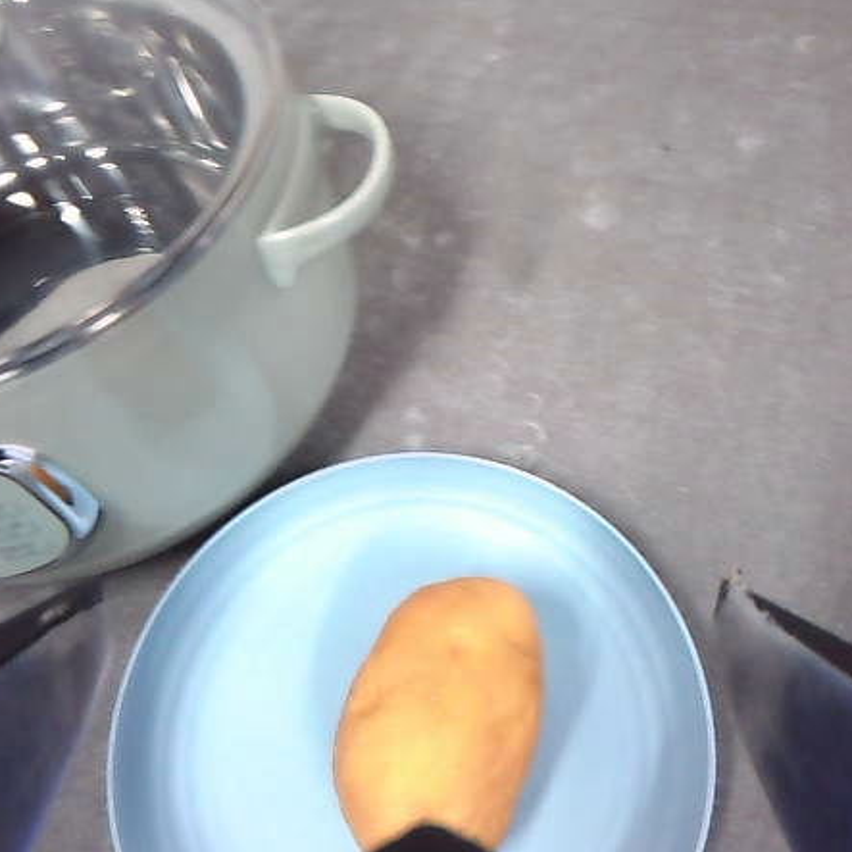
Find the true width of the potato. [cm]
Answer: About 6.2 cm
Quick one: depth of the plate in cm?
Answer: About 32.5 cm
